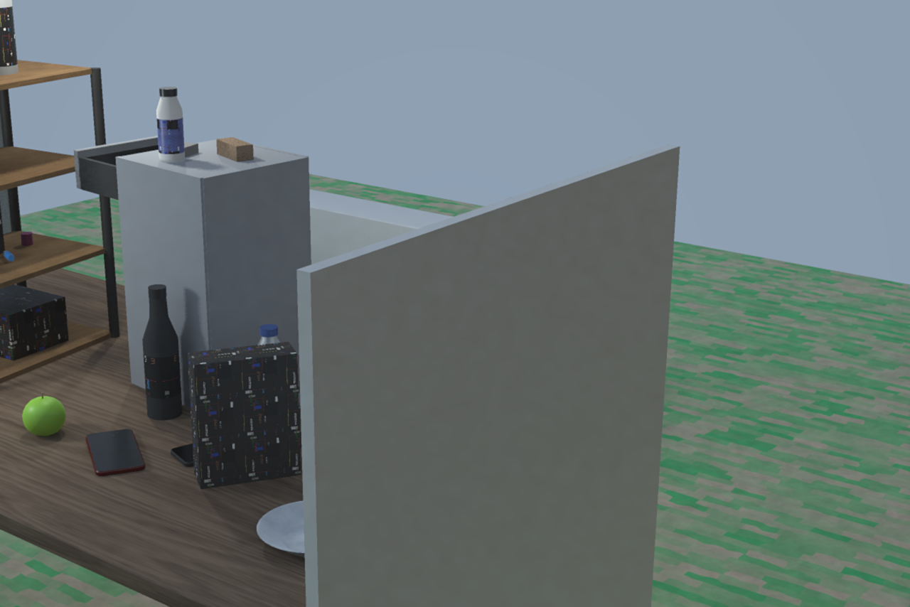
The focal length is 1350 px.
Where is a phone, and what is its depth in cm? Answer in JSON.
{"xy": [114, 452], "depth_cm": 217.1}
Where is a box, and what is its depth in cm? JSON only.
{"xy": [234, 149], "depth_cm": 231.8}
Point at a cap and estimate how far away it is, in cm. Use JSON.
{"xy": [26, 238], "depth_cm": 266.2}
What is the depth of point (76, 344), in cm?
264.4
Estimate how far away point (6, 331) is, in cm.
254.1
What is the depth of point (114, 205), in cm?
749.3
